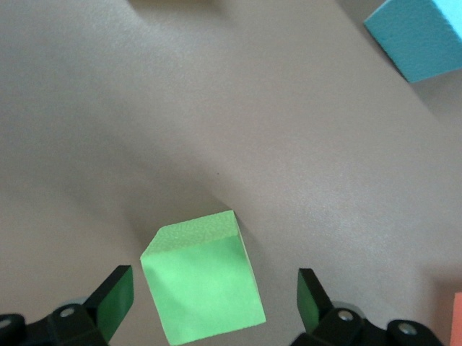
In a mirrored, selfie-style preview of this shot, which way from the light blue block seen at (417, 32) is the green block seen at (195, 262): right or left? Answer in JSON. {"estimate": "right"}
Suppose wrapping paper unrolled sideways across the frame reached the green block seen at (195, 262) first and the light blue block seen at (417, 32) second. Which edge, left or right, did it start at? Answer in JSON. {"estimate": "left"}
